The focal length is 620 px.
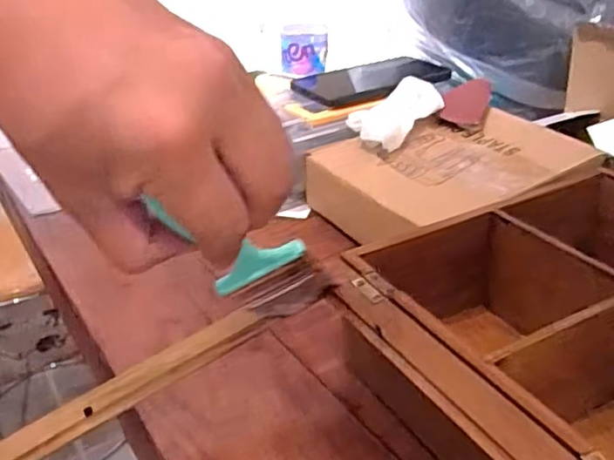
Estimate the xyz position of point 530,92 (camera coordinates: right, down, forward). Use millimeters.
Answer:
(260, -160, 716)

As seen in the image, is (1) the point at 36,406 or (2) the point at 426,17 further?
(1) the point at 36,406

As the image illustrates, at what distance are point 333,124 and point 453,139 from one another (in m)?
0.11

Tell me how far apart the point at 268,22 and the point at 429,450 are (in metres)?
1.35

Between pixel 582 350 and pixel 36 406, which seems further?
pixel 36 406

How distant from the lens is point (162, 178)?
199mm

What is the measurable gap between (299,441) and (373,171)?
0.864 feet

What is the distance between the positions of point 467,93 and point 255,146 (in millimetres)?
465

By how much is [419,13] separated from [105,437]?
1057mm

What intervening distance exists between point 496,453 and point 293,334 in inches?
7.76

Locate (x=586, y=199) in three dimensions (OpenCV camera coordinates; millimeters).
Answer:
(217, -23, 477)

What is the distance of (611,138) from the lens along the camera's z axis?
563mm

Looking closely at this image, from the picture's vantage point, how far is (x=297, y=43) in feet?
2.93

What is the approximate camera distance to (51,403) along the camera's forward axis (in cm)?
146.6

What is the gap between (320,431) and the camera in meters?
0.36

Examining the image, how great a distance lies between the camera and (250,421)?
0.37 m

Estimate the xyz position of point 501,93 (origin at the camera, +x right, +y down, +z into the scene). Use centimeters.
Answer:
(23.1, -16.2, 72.9)

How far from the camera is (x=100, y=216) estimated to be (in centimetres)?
23.7

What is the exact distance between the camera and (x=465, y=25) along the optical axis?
28.19 inches

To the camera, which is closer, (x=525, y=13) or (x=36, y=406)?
(x=525, y=13)

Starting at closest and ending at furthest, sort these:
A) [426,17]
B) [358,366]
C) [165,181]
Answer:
[165,181] < [358,366] < [426,17]

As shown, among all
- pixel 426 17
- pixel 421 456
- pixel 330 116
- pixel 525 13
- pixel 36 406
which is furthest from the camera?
pixel 36 406

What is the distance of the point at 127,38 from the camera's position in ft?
0.67
